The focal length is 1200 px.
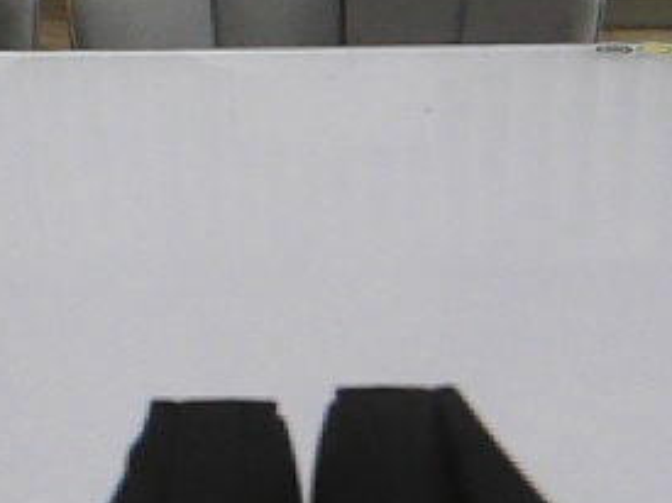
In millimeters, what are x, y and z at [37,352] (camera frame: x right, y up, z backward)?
(-127, -43, -513)

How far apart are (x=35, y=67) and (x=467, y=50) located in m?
0.32

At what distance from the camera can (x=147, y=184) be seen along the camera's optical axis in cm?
67.0

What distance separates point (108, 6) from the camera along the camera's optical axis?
1.09m

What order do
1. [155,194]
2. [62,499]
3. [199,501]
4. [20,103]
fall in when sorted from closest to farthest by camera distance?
1. [199,501]
2. [62,499]
3. [155,194]
4. [20,103]

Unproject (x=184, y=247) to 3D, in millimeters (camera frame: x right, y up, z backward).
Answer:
(-76, 2, -598)

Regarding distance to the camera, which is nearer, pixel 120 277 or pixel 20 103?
pixel 120 277

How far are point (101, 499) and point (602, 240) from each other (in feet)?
0.95

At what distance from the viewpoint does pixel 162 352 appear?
0.51 metres

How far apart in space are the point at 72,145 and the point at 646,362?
1.243 feet

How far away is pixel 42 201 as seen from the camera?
65.2cm

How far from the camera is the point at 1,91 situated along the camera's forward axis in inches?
32.05

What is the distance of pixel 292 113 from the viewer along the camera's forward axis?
764 millimetres

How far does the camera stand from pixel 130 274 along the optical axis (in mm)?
575

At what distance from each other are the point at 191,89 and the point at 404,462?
72.3 centimetres

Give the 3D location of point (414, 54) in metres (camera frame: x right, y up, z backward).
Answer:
(0.057, 0.142, -0.863)

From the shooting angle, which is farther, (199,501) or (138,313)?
(138,313)

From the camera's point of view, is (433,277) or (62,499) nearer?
(62,499)

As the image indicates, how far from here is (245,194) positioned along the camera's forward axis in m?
0.65

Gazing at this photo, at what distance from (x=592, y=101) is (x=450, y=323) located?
29.7cm

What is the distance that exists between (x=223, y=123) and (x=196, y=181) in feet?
0.30

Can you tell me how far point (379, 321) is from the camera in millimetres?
534

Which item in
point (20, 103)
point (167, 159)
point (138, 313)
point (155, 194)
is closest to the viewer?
point (138, 313)
